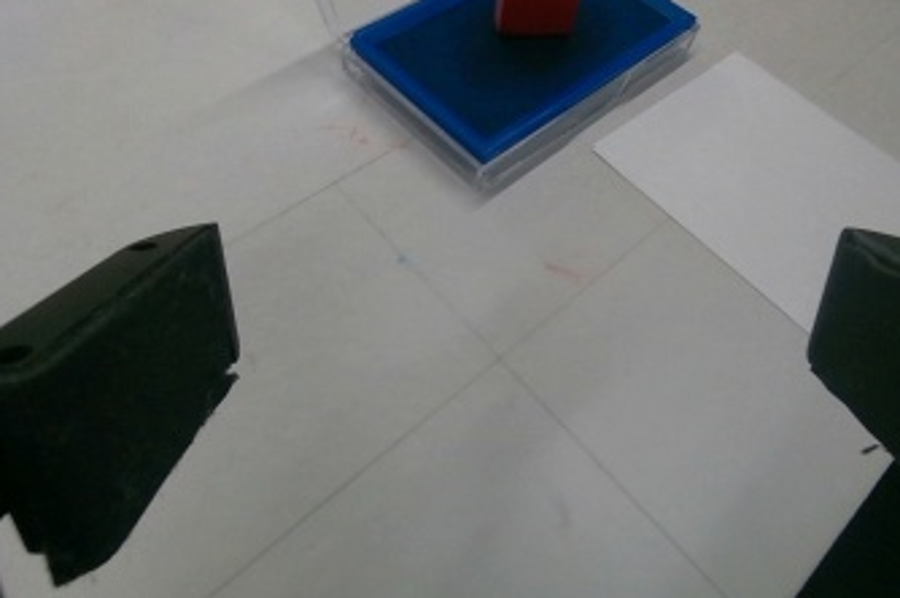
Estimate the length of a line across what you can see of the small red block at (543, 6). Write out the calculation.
Actual size ≈ 3.5 cm
Edges: (494, 6), (577, 6)
Size in pixels = 577 - 494 = 83 px
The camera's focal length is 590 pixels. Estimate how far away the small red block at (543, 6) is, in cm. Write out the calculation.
Distance = focal length * actual size / size in pixels = 590 * 3.5 / 83 = 24.9 cm
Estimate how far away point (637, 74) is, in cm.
25.3
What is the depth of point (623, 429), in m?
0.183
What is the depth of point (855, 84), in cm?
27.5
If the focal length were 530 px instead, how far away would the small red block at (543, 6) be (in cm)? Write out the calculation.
Distance = focal length * actual size / size in pixels = 530 * 3.5 / 83 = 22.3 cm
